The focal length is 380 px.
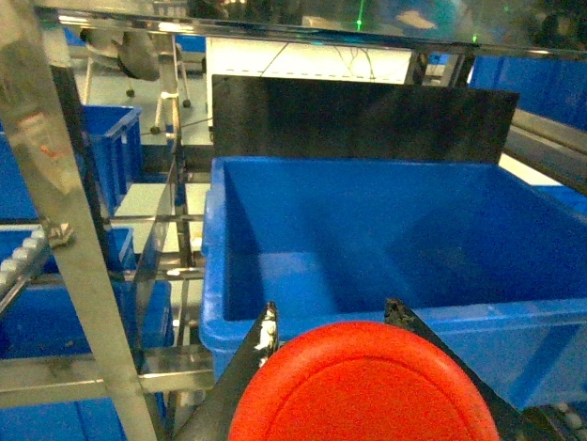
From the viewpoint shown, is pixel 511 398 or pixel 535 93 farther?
pixel 535 93

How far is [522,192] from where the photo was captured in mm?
564

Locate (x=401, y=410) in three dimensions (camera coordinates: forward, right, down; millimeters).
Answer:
(67, 20, 35)

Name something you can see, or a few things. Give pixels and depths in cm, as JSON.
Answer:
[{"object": "red button", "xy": [361, 388], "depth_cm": 5.9}]

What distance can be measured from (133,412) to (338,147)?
1.500ft

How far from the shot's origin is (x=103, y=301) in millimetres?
342

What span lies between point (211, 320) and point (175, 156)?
2.691 ft

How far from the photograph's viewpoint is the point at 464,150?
629 mm

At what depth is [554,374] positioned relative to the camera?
375 millimetres

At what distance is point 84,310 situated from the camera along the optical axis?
1.128 feet

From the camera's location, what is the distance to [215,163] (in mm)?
537

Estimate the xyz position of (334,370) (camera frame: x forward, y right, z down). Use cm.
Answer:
(6.1, 0.7, 2.4)

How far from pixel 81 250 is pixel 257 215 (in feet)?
1.05

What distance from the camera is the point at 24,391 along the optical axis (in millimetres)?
400

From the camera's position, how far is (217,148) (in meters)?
0.56

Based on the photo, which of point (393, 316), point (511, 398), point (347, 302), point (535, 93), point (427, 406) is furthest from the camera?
point (535, 93)

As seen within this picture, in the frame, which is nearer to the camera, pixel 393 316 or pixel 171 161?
pixel 393 316

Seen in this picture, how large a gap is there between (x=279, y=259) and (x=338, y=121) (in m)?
0.24
